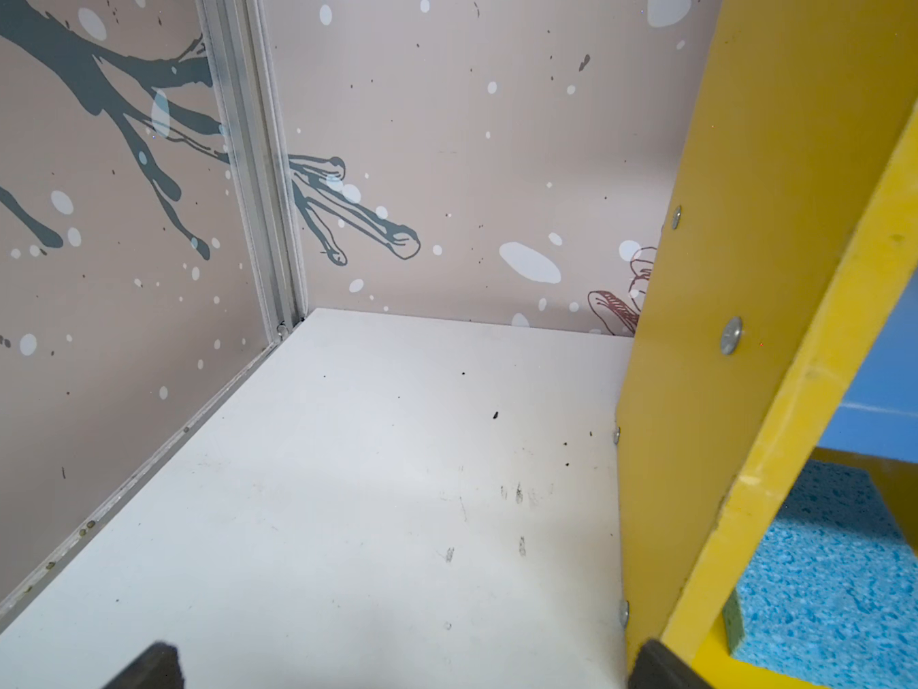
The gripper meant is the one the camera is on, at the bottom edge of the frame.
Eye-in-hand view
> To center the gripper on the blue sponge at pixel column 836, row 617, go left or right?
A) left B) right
B)
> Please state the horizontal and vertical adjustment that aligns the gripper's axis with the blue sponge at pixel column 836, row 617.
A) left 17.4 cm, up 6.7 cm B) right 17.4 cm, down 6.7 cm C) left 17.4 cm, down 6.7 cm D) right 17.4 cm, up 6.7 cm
B)
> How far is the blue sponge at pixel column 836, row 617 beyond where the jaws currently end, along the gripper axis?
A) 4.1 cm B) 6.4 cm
B)
